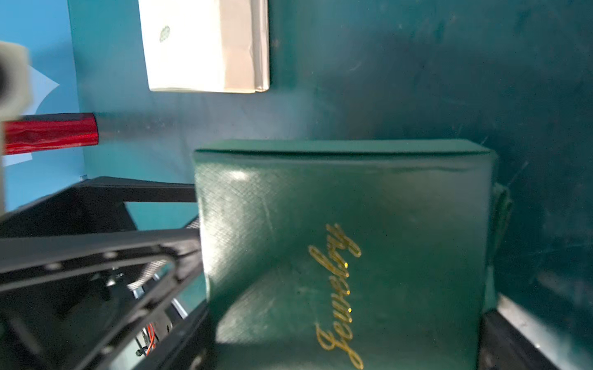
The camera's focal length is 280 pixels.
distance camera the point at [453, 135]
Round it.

10cm

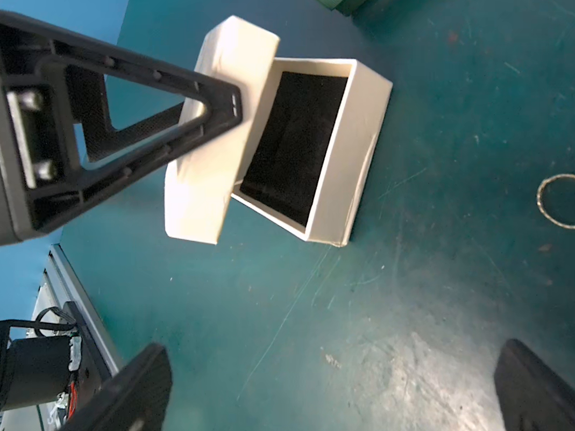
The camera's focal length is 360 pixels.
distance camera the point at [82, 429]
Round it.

8cm

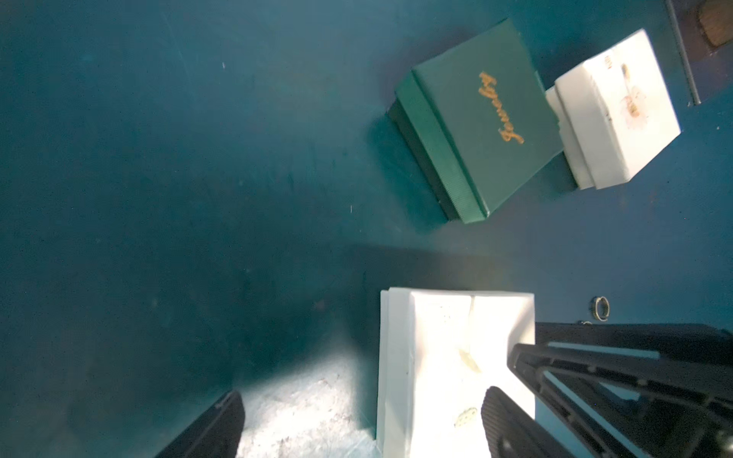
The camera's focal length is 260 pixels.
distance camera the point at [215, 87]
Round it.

13cm

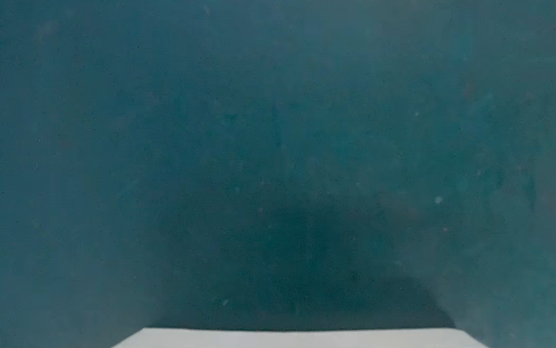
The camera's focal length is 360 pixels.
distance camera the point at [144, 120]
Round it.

10cm

